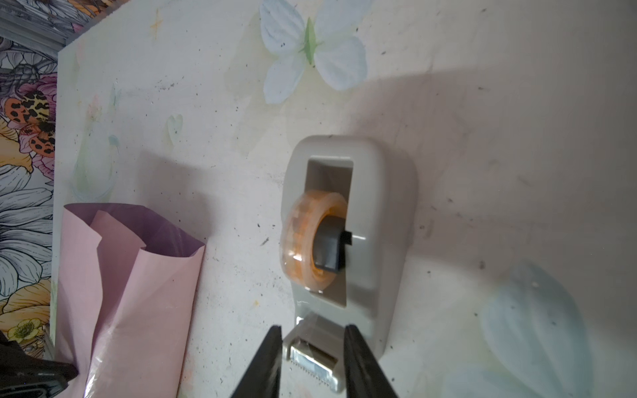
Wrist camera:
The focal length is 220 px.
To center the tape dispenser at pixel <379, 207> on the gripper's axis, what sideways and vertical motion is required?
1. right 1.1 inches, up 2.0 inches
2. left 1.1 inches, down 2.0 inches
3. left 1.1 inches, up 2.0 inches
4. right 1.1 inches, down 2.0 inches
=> 1
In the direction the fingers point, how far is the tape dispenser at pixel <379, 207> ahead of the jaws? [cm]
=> 1.6 centimeters.
